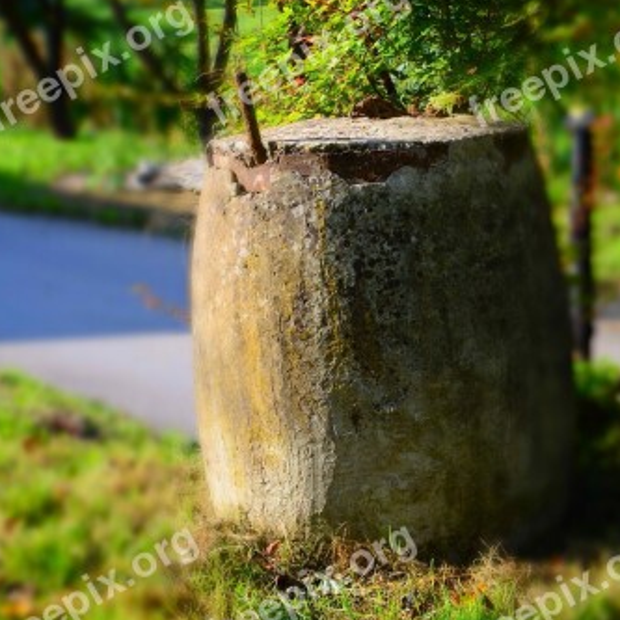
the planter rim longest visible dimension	1.6 feet
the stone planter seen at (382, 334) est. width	1.9 feet
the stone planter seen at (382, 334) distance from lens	8.9 feet
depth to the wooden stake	9.0 feet
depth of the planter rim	9.0 feet
